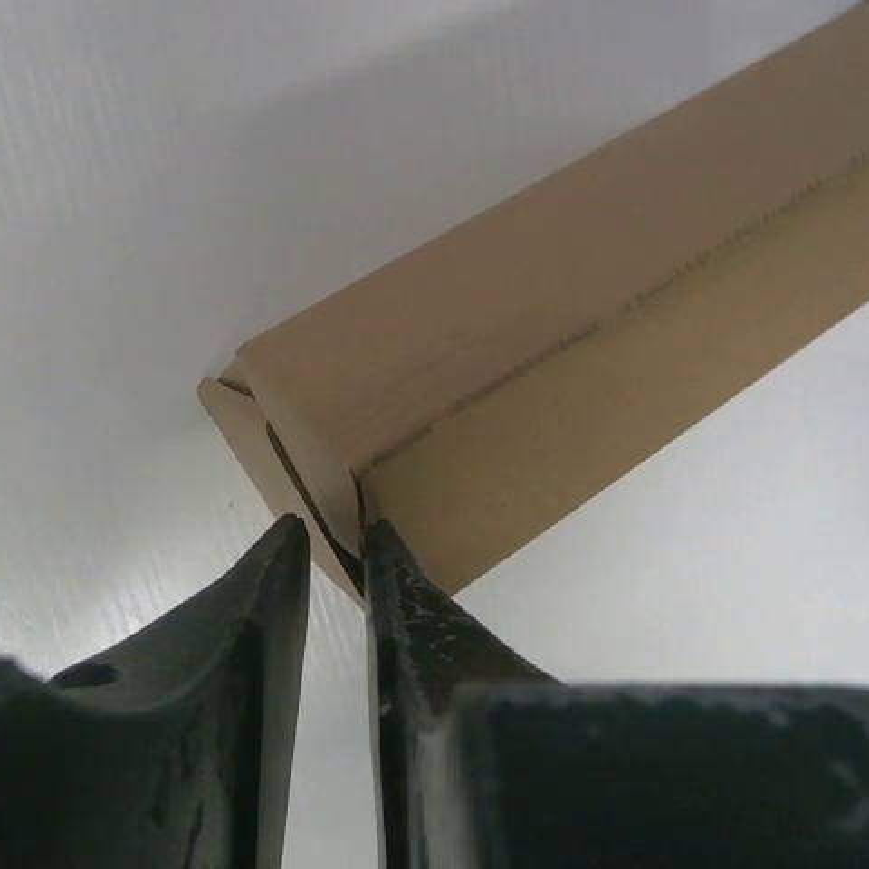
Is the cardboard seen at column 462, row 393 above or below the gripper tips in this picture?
above
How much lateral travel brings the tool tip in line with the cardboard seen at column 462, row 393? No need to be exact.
right 0.02 metres
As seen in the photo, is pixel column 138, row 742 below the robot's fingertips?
yes
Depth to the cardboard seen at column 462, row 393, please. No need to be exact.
0.14 metres
